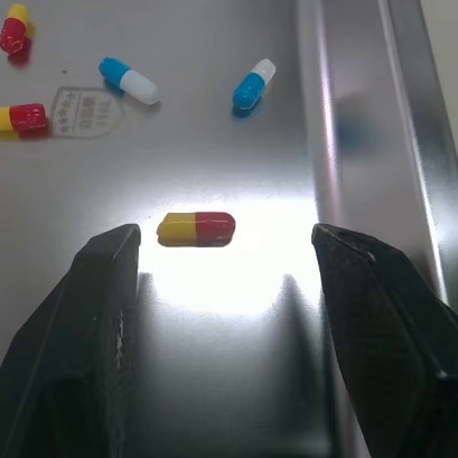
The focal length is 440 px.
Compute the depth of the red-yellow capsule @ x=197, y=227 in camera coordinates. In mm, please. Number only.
119
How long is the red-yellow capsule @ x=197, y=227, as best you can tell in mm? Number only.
21
